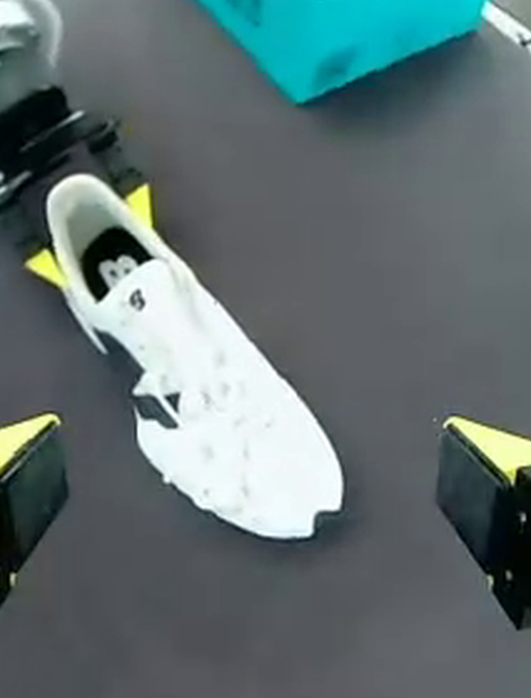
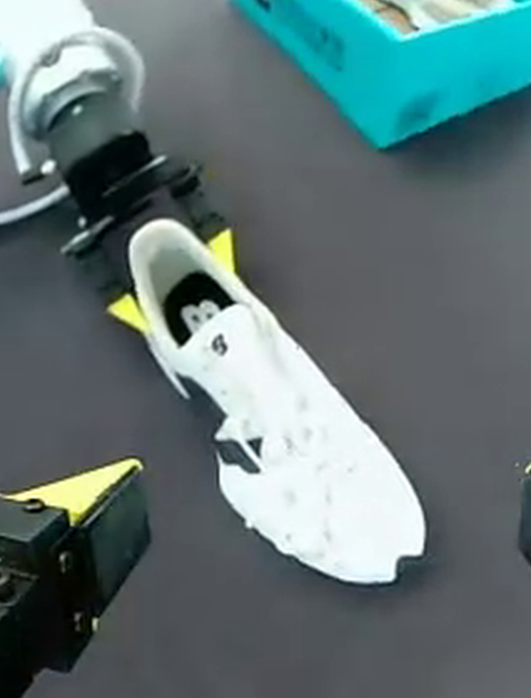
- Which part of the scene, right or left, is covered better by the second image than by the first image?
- left
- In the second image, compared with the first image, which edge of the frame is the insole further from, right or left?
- left
